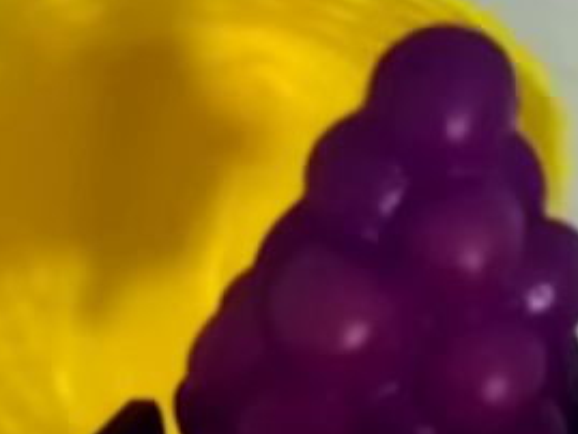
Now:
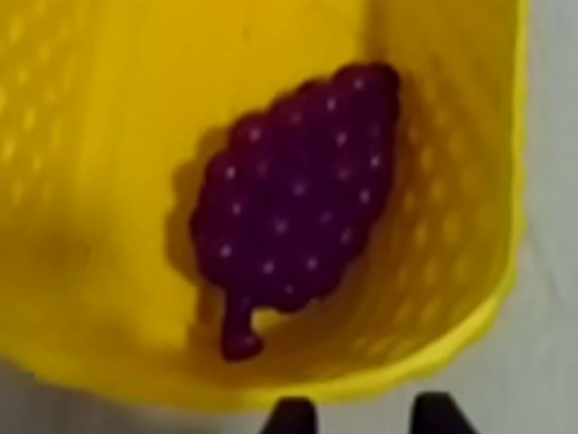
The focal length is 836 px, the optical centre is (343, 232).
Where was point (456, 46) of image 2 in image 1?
hidden
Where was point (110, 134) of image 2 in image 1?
[94, 261]
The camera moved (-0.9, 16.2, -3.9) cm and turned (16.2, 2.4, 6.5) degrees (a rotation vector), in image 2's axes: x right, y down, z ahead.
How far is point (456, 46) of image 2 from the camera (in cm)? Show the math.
Match in image 1: hidden, so can't triangulate
Estimated depth ≈ 31.7 cm
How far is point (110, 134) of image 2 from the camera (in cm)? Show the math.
Match in image 1: (94, 261)
Lens distortion: too large to triangulate
Estimated depth ≈ 35.6 cm
